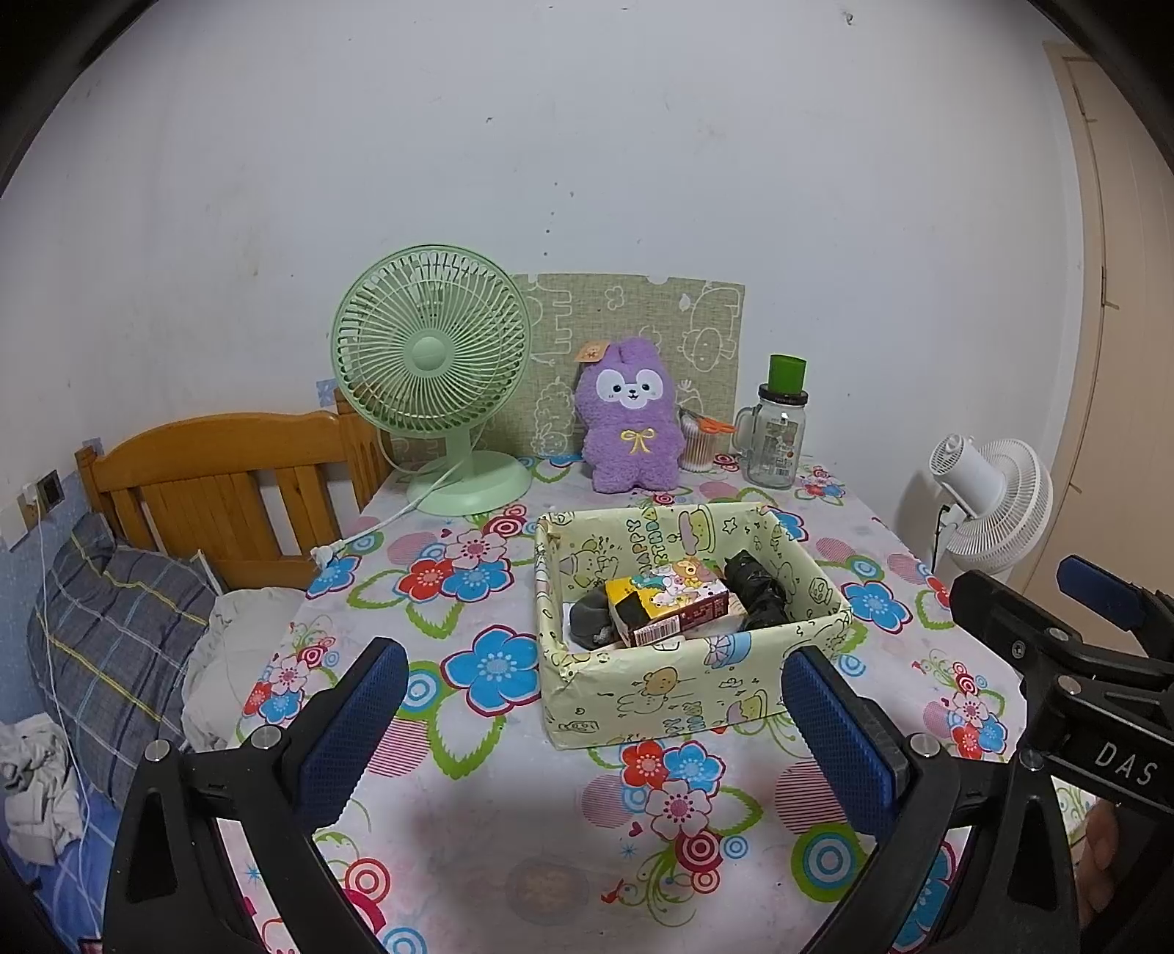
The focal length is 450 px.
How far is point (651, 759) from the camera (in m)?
0.266
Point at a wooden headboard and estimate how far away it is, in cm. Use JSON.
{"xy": [221, 485], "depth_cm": 64.4}
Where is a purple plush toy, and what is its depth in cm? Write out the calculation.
Position in the image: (633, 419)
Edges: (583, 423), (675, 411)
Size in the image = sqrt((675 - 583)^2 + (423 - 411)^2) = 93 px
Real size: about 12.5 cm
Depth = focal length * real size / size in the image = 450 * 12.5 / 93 = 60.5 cm
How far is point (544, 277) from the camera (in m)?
0.584
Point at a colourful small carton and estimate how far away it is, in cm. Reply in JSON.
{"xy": [672, 606], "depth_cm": 28.3}
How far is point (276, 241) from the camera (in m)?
0.489
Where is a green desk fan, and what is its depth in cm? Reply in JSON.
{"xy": [434, 368], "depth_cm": 41.6}
